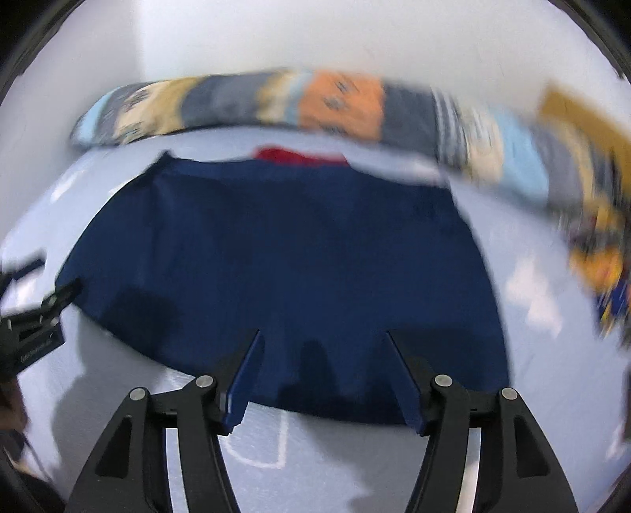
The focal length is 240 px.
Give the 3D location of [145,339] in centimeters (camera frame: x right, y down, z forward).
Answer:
(-15.0, 6.0, 16.3)

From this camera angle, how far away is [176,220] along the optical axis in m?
0.239

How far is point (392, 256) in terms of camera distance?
0.234m

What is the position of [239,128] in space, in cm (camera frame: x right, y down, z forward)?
(-19.0, -33.6, 48.3)

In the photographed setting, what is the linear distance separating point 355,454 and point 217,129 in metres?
0.648

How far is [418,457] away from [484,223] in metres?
0.345

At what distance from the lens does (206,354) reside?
16.2 centimetres

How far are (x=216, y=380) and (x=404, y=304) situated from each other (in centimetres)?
17.1

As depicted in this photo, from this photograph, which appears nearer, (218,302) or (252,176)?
(218,302)

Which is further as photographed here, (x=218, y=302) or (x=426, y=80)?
(x=426, y=80)

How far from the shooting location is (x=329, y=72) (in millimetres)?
435

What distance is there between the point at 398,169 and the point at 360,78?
0.280 m

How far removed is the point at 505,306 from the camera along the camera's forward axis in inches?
8.75

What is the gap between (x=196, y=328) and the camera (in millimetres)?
173

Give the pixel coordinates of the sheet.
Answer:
(552,395)

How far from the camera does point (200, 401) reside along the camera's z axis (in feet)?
0.202

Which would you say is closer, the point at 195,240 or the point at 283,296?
the point at 283,296

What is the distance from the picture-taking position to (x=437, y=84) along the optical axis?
0.676 m
